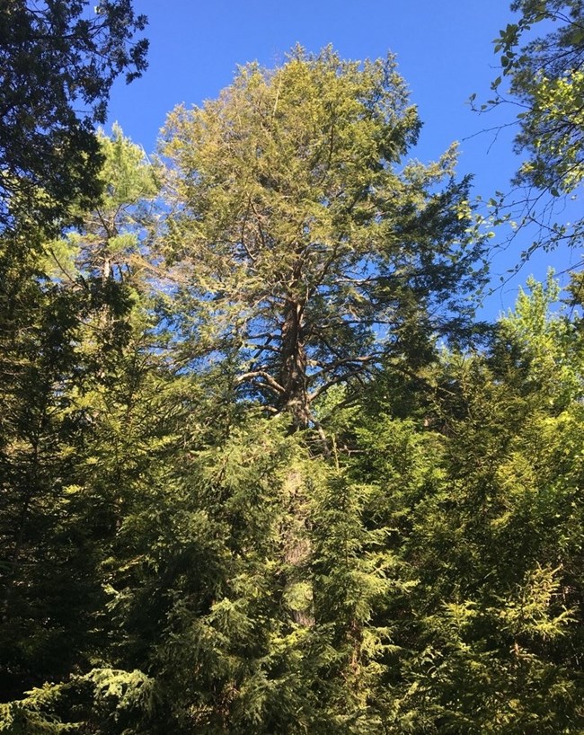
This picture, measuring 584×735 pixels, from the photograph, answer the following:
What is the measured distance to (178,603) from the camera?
16.5 feet

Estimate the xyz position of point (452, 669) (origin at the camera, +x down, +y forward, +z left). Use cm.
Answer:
(353, 606, -187)

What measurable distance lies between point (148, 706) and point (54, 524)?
3095 mm

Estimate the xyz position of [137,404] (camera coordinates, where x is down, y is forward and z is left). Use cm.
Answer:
(64, 888, 264)

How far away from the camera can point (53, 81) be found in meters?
6.98

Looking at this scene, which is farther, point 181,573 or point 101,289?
point 101,289

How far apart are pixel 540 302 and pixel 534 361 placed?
552 centimetres

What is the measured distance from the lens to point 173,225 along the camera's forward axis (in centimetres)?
1081

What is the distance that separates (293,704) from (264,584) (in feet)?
3.64

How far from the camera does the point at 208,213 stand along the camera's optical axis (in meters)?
10.5

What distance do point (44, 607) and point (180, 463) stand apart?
2.26 m

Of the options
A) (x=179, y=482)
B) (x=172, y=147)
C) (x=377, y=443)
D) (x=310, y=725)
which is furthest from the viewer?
(x=172, y=147)

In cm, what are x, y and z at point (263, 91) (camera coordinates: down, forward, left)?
(-635, 1192, 65)

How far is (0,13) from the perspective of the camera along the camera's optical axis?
647cm

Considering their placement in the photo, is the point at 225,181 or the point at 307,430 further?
the point at 225,181

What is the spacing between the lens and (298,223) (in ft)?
33.6

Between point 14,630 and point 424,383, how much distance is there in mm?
8682

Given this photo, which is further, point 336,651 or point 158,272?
point 158,272

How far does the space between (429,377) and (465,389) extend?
204 cm

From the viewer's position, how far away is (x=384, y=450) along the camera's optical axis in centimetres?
969

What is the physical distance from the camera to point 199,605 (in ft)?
17.5

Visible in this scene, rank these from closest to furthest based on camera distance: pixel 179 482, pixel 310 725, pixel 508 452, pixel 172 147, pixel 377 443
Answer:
pixel 310 725, pixel 179 482, pixel 508 452, pixel 377 443, pixel 172 147

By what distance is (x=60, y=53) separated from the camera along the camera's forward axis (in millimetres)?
7359
